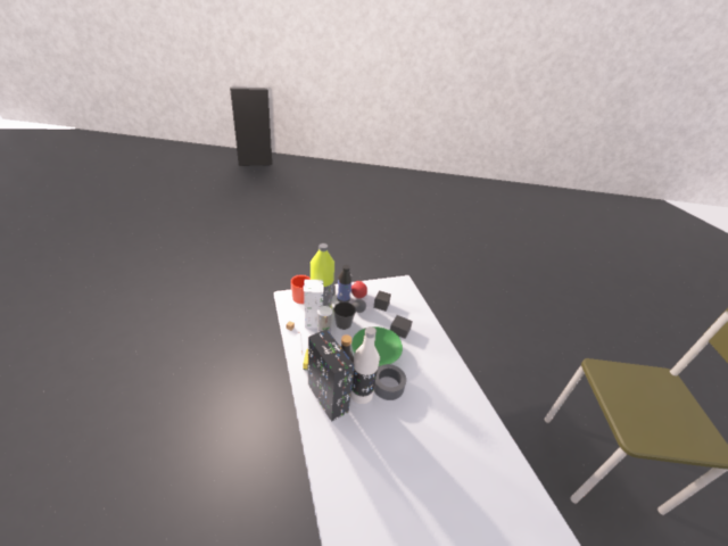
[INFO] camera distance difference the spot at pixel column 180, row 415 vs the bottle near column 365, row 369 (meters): 0.66
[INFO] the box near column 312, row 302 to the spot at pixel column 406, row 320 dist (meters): 0.38
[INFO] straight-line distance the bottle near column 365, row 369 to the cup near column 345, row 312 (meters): 0.42
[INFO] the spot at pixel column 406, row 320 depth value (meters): 1.48
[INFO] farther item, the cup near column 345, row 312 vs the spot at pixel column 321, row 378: cup near column 345, row 312
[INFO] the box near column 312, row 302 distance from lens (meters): 1.38
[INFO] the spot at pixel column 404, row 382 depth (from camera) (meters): 1.24
